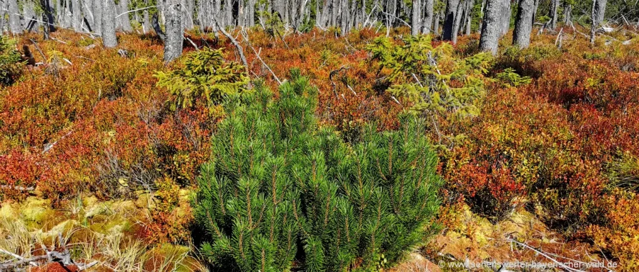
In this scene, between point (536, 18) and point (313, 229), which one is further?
point (536, 18)

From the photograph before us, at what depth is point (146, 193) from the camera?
3.57 m

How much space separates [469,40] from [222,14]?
2269 cm

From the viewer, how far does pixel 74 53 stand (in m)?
8.66

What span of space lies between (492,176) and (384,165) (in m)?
1.85

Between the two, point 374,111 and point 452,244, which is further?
point 374,111

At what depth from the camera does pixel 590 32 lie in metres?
15.1

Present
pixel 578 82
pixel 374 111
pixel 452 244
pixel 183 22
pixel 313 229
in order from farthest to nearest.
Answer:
pixel 183 22 → pixel 578 82 → pixel 374 111 → pixel 452 244 → pixel 313 229

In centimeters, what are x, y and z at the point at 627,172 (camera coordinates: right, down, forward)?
(317, 38, 340)

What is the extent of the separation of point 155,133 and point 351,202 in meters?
2.92

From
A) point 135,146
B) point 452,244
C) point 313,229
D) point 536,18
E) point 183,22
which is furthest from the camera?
point 536,18

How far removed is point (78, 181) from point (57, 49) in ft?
26.8

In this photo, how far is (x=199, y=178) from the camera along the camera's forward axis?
2.19 meters

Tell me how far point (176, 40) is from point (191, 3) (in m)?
19.7

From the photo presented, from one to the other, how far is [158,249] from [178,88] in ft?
7.97

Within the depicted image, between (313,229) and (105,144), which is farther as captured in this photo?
(105,144)

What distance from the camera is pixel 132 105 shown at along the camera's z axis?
5.17 metres

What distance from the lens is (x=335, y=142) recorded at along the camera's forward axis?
227 centimetres

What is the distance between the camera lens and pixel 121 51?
8945mm

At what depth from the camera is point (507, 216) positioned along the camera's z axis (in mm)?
3211

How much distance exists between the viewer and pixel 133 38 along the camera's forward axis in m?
11.9

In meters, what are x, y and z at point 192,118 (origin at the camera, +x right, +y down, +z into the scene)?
(-1.71, -0.23, 4.45)

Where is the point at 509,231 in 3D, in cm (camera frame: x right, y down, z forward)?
(179, 90, 311)
